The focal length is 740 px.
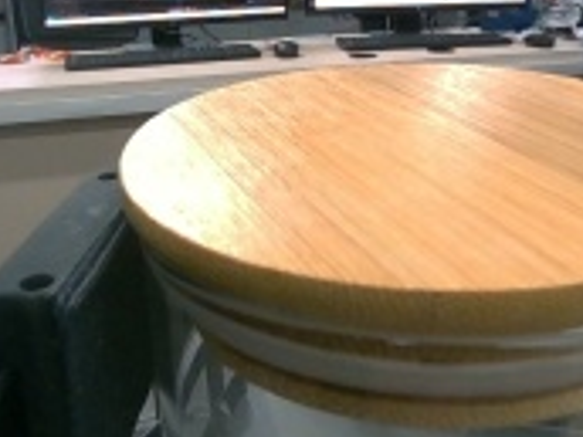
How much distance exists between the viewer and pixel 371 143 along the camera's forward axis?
8.5 cm

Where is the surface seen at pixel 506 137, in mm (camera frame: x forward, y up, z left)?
(86, 10, -26)

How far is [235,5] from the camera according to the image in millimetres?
1817

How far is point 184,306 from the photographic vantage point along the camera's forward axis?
0.234ft

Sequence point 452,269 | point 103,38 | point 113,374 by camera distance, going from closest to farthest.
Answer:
point 452,269 < point 113,374 < point 103,38

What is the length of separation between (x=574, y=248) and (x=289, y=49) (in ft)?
5.321

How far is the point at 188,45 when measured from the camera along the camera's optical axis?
179.5cm

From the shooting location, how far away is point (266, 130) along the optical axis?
91 mm

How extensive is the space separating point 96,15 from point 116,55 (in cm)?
14.6

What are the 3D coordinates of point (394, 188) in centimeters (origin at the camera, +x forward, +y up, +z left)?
(7.4, 0.3, -1.1)

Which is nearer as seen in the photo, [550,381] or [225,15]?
[550,381]

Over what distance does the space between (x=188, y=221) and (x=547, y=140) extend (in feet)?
0.144

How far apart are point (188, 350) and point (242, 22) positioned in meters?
1.844

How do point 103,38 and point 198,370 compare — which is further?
point 103,38

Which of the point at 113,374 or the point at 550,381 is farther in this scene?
the point at 113,374

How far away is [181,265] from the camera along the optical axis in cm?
6.8

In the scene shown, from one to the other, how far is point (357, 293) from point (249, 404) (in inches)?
0.71

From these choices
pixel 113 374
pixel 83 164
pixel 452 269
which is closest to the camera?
pixel 452 269

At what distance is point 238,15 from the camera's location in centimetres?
182.8

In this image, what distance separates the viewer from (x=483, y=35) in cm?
182.5

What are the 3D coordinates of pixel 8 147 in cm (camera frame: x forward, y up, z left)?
(141.8, 13.6, 52.7)

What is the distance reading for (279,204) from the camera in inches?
2.84

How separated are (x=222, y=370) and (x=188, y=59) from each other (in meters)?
1.610
